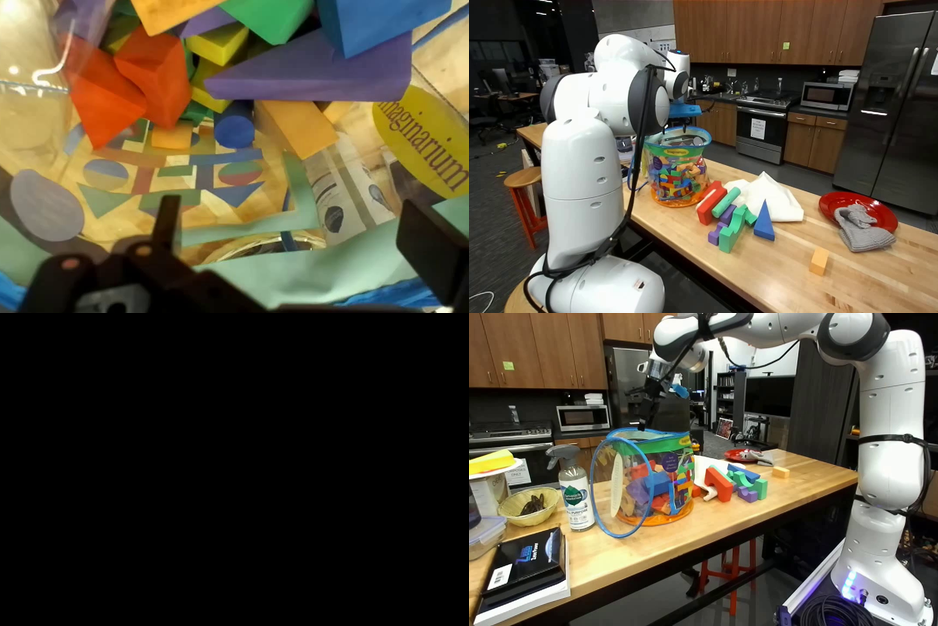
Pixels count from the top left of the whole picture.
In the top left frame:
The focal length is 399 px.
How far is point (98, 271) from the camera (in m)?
0.11
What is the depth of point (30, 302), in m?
0.09
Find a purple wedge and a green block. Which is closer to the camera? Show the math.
Purple wedge: pixel (316, 73), depth ≈ 29.2 cm
Green block: pixel (275, 7), depth ≈ 25.1 cm
Compare the depths: 25.1 < 29.2
Closer to the camera: green block
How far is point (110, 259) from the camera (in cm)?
11.8
